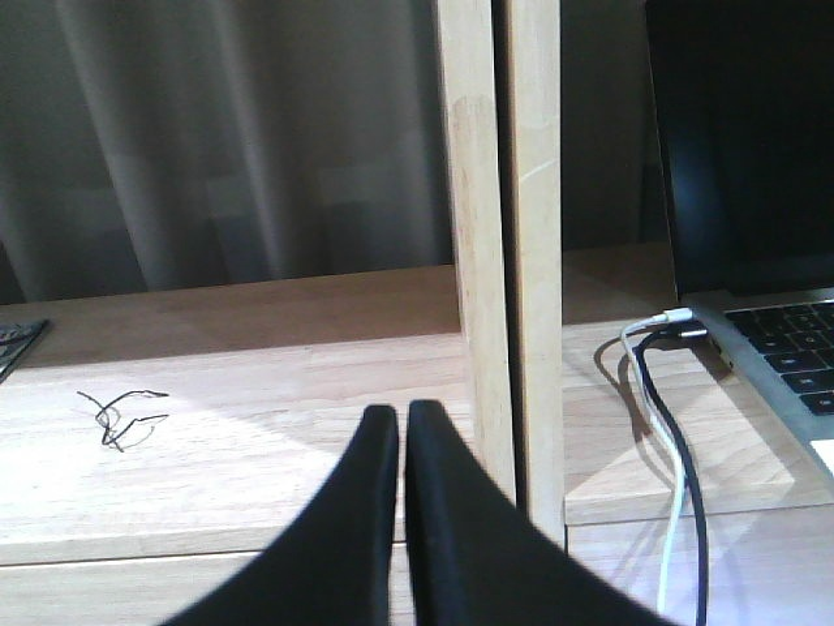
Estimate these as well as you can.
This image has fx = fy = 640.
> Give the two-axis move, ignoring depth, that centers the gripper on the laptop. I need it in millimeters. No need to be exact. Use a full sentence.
The end effector points straight at the laptop after shifting 244 mm right and 46 mm up.
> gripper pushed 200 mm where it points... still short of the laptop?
yes
